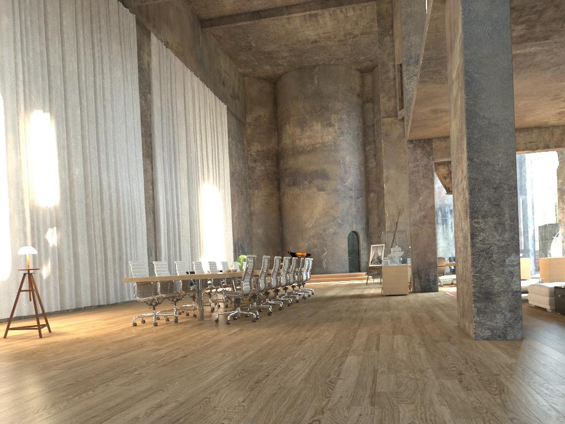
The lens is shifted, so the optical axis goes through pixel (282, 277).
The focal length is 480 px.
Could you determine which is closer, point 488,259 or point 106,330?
point 488,259

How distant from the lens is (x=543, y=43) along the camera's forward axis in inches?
275

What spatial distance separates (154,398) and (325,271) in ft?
76.6

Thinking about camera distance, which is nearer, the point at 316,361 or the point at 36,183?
the point at 316,361

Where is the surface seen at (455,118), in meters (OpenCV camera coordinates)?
(1.91, -1.75, 5.35)

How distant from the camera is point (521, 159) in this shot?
27.4m

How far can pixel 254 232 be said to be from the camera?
27.3 meters

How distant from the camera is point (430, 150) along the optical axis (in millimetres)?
12139

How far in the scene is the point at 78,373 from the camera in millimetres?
4074

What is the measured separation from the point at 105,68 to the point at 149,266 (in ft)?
19.0

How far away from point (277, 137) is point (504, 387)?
88.2 ft

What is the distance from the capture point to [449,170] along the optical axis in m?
20.4

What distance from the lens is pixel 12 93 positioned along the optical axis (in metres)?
9.72

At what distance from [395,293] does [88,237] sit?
764 cm

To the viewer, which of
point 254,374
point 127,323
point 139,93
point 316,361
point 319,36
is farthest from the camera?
point 319,36

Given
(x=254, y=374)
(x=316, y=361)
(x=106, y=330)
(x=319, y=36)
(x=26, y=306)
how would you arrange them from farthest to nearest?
(x=319, y=36) > (x=26, y=306) > (x=106, y=330) > (x=316, y=361) > (x=254, y=374)

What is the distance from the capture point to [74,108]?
11681 mm

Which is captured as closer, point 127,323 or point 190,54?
point 127,323

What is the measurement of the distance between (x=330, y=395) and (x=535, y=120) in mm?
10519

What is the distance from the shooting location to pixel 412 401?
2.80 metres

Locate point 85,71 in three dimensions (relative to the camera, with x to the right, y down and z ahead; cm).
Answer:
(-495, -517, 1218)

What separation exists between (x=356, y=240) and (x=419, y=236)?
14.7 metres

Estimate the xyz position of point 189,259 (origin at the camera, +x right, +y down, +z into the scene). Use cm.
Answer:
(-347, -69, 1810)
